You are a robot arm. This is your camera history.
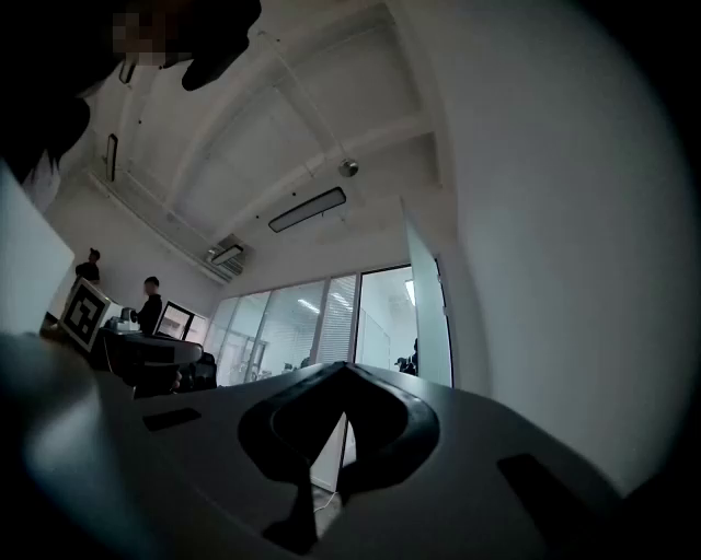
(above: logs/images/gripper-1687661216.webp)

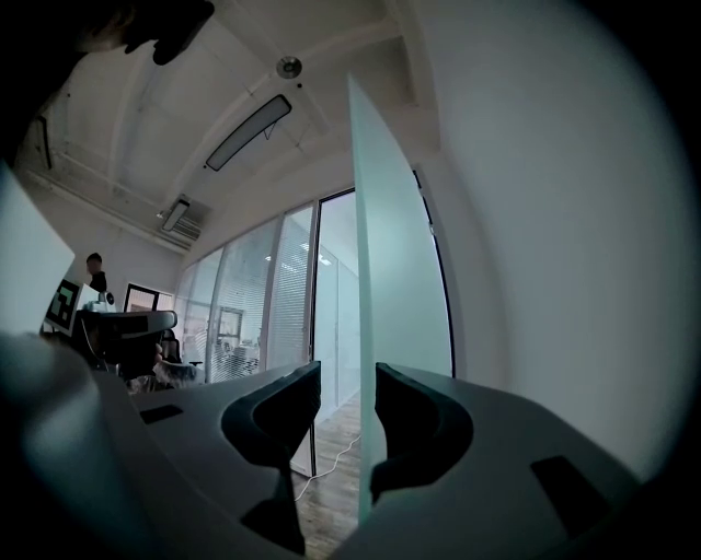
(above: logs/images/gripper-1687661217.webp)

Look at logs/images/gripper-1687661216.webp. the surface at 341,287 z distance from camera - 2.02 metres.
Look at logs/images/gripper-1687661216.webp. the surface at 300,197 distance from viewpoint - 2.58 metres.
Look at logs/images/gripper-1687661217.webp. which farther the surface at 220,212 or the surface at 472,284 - The surface at 220,212.
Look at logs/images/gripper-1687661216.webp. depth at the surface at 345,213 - 2.56 metres.
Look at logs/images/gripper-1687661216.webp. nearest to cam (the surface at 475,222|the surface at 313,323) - The surface at 475,222.
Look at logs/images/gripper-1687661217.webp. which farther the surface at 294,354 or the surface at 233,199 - The surface at 233,199.
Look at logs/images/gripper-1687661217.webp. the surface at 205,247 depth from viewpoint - 2.45 metres.
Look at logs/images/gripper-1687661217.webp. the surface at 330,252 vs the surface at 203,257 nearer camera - The surface at 330,252.
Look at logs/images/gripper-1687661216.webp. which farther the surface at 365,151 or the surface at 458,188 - The surface at 365,151.
